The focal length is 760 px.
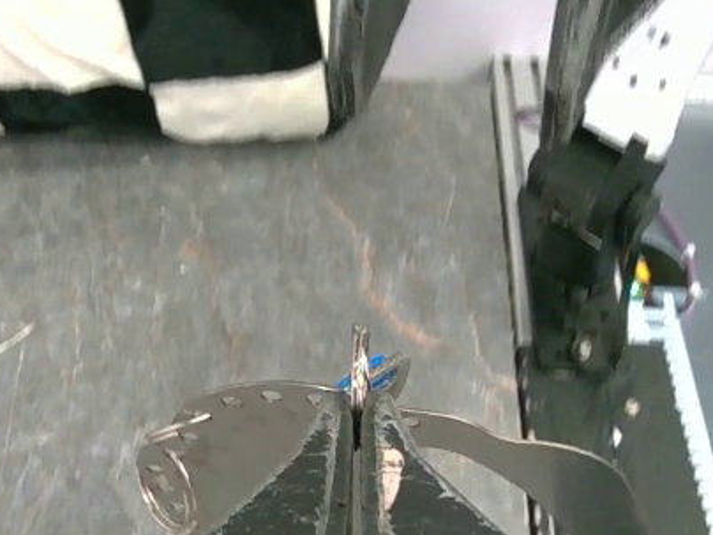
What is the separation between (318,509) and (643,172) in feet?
1.529

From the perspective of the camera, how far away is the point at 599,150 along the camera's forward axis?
517 millimetres

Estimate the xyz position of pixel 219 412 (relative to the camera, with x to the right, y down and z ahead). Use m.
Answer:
(-0.027, 0.029, 0.153)

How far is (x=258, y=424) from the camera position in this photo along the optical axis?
15.1 cm

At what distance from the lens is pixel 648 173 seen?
19.97 inches

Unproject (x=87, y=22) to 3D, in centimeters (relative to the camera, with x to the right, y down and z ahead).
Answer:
(-20.8, -18.9, 60.4)

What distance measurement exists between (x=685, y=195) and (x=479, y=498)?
1.220ft

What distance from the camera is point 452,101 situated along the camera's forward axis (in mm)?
786

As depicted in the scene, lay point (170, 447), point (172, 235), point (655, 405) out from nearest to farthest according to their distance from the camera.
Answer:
point (170, 447), point (655, 405), point (172, 235)

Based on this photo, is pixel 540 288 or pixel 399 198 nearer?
pixel 540 288

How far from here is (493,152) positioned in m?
0.733

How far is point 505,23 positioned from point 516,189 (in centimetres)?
22.0

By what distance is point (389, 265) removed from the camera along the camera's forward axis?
63.3 centimetres

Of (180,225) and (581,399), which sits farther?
(180,225)

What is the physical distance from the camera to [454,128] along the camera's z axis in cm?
75.6

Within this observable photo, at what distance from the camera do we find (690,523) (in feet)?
1.587

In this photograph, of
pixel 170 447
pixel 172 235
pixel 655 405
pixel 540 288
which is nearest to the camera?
pixel 170 447

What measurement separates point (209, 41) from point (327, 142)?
0.157 meters

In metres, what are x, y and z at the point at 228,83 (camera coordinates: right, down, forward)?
(-0.107, -0.154, 0.654)

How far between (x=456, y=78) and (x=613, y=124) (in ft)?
1.204

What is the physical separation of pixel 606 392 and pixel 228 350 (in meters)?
0.281

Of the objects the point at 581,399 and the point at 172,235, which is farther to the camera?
the point at 172,235

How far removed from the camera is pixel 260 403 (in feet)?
0.500
